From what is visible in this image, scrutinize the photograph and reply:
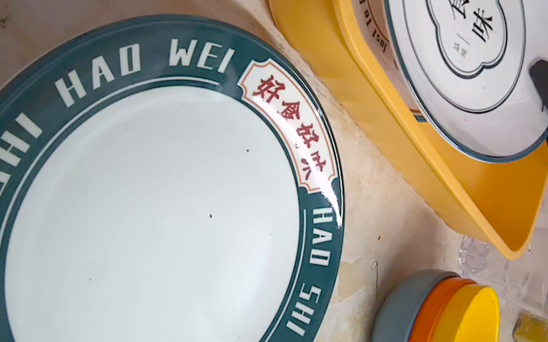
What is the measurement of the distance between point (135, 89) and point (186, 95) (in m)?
0.03

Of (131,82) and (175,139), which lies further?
(175,139)

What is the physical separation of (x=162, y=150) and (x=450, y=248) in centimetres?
34.1

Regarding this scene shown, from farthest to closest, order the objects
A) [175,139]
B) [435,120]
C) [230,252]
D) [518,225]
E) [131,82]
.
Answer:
[518,225]
[435,120]
[230,252]
[175,139]
[131,82]

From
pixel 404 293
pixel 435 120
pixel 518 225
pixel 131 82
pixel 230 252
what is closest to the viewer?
pixel 131 82

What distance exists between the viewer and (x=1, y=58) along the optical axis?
17.8 cm

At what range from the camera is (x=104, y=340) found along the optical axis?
7.92 inches

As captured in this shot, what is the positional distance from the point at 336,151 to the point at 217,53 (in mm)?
91

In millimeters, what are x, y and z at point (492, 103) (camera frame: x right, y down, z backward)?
(161, -46, -309)

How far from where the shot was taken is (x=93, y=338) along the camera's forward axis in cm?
19.8

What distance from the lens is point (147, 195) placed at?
20.8 cm

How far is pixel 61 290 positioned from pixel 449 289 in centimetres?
26.5

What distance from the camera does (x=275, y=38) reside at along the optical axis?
26.1 cm

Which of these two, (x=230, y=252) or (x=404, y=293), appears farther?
(x=404, y=293)

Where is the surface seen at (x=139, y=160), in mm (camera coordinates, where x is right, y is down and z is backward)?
(-57, -4, -203)

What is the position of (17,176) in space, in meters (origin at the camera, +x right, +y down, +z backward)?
(-0.088, 0.002, -0.168)

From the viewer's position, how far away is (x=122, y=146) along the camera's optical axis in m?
0.20

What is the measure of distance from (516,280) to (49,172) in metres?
0.61

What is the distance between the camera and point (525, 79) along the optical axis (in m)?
0.32

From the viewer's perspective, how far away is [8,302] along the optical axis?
174mm

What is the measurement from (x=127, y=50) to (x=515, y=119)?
270 mm

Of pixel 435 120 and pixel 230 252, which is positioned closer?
pixel 230 252

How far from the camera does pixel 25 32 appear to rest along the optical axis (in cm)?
18.2
